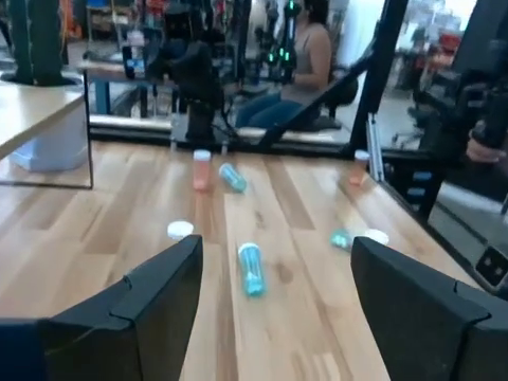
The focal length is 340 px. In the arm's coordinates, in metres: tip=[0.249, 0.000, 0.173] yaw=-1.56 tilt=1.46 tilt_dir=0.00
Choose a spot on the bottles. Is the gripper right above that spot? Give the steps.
Bottles: at (251, 268)
Going straight down, the gripper lands: below the picture
Offset right in the picture ≈ 0.007 m
Offset up in the picture ≈ 0.221 m
Picture right, in the arm's axes = (cos(yaw), sin(yaw)) = (cos(-1.56), sin(-1.56)) = (0.011, -1.000)
Picture up, in the arm's axes = (-sin(yaw), cos(yaw)) = (1.000, 0.011)
Move = offset right × picture right + offset up × picture up = 0.007 × (0.011, -1.000) + 0.221 × (1.000, 0.011) = (0.221, -0.005) m
New position = tip + move = (0.249, 0.000) + (0.221, -0.005) = (0.470, -0.005) m
Length of the move = √(0.221² + (-0.005)²) = 0.221 m
Lined up (within 0.02 m)? 0.221 ≥ 0.02, so no
